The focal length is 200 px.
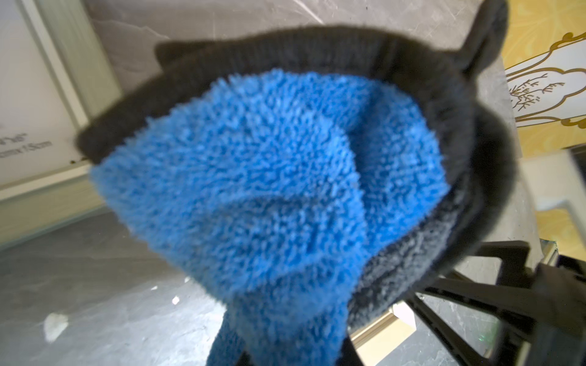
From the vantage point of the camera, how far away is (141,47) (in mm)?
130

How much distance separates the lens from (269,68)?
50 mm

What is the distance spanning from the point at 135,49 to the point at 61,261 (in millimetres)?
121

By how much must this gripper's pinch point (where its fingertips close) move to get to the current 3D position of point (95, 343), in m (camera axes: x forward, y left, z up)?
(0.017, 0.109, -0.035)

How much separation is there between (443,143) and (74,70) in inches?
7.07

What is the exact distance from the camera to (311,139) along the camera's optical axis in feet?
0.172

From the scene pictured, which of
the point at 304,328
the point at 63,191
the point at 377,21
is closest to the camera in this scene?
the point at 304,328

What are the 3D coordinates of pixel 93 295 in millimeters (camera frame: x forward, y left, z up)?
(113, 111, -61)

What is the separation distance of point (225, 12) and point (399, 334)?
31.0 cm

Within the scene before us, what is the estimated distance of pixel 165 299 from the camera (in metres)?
0.128

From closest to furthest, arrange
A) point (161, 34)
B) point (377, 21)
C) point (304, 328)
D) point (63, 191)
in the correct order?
point (304, 328) → point (63, 191) → point (161, 34) → point (377, 21)

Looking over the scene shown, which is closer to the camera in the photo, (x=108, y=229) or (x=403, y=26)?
(x=108, y=229)

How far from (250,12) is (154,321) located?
21.9 cm

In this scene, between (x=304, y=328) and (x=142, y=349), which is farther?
(x=142, y=349)

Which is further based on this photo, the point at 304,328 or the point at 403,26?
the point at 403,26

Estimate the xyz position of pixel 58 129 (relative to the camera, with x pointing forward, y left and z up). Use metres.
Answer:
(0.110, 0.127, 0.024)

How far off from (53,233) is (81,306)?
0.040m

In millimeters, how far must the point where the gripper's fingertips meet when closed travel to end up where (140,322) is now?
99

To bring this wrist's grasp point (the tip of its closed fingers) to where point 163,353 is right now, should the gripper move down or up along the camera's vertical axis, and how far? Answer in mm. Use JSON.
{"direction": "down", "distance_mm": 50}

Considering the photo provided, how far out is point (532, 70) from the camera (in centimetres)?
43.8

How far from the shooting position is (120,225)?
0.120 meters

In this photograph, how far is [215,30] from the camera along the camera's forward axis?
15.3cm

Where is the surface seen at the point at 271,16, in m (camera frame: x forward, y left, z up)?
(0.176, 0.019, 0.131)

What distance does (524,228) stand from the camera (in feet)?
1.327

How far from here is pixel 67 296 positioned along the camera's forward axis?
10.8 centimetres

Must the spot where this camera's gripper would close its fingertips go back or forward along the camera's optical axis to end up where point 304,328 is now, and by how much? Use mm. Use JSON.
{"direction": "back", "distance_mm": 43}
